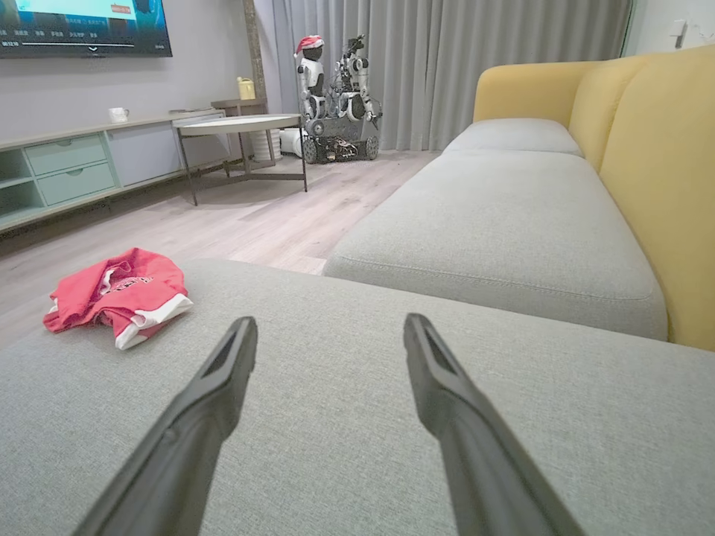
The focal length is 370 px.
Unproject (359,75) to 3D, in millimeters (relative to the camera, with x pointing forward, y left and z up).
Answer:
(3378, -6, 1697)

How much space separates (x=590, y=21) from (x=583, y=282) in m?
3.440

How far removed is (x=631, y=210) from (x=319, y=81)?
337.5cm

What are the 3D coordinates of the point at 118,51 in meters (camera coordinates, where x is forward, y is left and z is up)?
(2.255, 1.509, 1.375)

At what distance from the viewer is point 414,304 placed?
46.7cm

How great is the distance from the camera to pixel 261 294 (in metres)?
0.489

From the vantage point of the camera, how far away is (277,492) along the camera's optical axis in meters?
0.234

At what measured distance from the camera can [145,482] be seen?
0.054 meters

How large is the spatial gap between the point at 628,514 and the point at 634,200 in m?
0.874

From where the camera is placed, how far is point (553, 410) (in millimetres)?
292

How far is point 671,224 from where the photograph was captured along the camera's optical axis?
66.6 cm

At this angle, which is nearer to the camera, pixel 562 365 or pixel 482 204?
pixel 562 365

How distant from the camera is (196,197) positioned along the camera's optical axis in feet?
7.599

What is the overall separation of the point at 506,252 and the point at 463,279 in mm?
92

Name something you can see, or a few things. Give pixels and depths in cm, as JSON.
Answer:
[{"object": "jersey", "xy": [120, 294], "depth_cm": 41.4}, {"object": "TV cabinet", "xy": [13, 179], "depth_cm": 163.6}]

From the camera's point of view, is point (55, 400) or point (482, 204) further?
point (482, 204)

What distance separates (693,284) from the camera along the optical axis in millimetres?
551

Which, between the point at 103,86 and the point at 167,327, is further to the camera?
the point at 103,86
